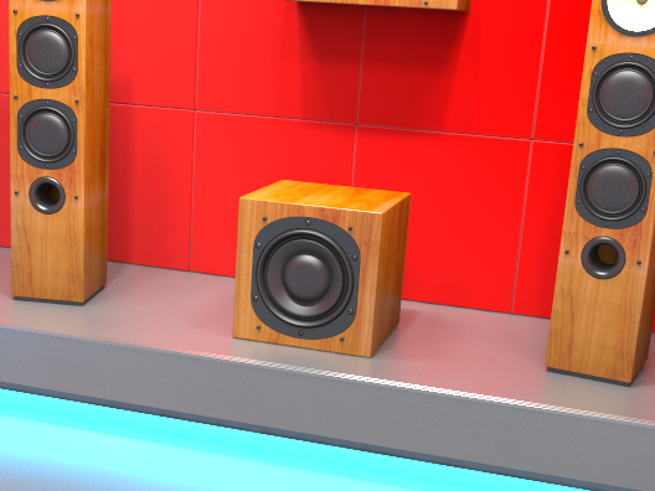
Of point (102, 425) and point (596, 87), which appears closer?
point (596, 87)

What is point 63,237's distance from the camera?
292cm

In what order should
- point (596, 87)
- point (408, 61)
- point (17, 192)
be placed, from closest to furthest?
point (596, 87), point (17, 192), point (408, 61)

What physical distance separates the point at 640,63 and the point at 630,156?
0.20 m

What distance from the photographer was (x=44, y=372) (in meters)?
2.73

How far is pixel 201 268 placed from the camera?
3424 mm

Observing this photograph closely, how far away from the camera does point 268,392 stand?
8.44 feet

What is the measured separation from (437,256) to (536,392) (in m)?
0.78

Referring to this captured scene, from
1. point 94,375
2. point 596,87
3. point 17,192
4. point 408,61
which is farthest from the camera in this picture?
point 408,61

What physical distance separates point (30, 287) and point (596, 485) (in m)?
1.56

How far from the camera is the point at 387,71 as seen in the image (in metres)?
3.16

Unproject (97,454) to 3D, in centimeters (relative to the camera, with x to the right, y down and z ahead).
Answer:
(-55, 50, 260)

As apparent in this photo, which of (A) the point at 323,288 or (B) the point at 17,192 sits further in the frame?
(B) the point at 17,192

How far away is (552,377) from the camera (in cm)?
263

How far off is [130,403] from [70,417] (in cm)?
17

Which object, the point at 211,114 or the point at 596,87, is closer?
the point at 596,87

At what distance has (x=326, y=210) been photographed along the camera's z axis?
2.64m

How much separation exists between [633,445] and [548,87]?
110 cm

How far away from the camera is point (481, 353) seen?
2786 mm

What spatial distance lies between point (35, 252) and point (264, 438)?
80 centimetres

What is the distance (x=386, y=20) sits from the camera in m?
3.14

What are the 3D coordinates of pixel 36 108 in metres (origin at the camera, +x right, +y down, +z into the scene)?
(-0.76, -0.36, 2.86)

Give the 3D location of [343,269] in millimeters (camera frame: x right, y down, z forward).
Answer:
(37, 59, 2665)
